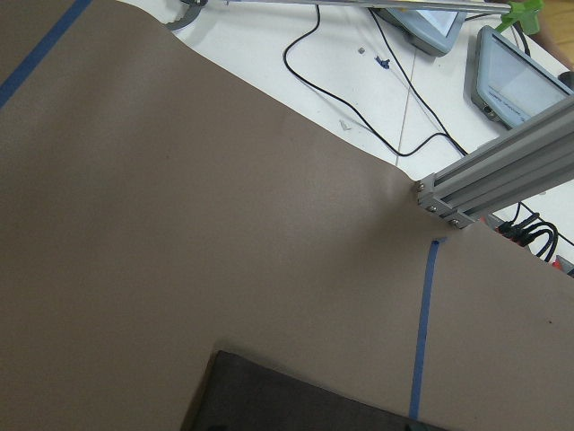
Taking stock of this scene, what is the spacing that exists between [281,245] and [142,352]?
13.8cm

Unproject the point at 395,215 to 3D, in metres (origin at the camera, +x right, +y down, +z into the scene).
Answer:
(0.111, -0.003, 0.431)

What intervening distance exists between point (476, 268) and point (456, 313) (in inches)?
2.65

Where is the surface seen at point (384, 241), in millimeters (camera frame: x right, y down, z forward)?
(96, 23, 413)

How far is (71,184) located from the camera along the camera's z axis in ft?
0.977

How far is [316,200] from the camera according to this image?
392 mm

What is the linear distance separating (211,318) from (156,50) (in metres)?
0.238

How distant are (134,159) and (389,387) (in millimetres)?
284

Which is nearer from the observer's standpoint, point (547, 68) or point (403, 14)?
point (403, 14)

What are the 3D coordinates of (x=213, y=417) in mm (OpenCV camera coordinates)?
(-51, 136, 285)

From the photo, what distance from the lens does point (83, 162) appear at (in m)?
0.307

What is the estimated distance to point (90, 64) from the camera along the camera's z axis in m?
0.336

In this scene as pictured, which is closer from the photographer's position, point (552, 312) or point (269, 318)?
point (269, 318)

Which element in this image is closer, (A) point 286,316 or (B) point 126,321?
(B) point 126,321

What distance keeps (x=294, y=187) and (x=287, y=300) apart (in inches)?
4.16

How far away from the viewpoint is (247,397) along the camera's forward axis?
30.0 centimetres

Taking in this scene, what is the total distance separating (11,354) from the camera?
24.8 centimetres

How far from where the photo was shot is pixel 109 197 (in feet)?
1.008

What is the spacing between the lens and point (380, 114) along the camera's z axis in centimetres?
64.3

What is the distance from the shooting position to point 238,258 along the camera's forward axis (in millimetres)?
336

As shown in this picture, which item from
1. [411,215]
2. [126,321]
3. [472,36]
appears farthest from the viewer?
[472,36]

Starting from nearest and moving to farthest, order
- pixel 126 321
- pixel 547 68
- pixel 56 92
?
pixel 126 321
pixel 56 92
pixel 547 68

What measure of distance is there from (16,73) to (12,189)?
0.093 metres
